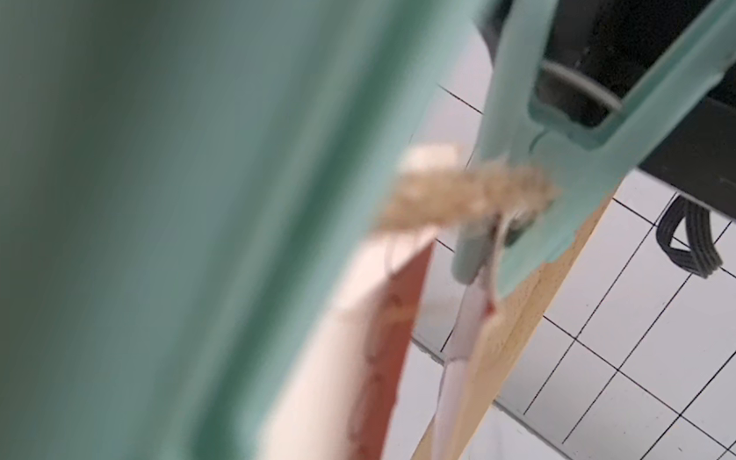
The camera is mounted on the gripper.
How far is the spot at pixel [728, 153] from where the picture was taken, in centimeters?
11.8 cm
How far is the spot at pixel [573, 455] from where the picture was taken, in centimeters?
72.5 cm
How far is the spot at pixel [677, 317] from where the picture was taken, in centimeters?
61.6 cm
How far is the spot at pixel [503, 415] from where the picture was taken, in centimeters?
67.2 cm
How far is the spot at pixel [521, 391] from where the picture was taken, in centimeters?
73.8 cm
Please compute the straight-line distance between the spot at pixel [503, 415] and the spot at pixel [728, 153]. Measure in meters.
0.600 m
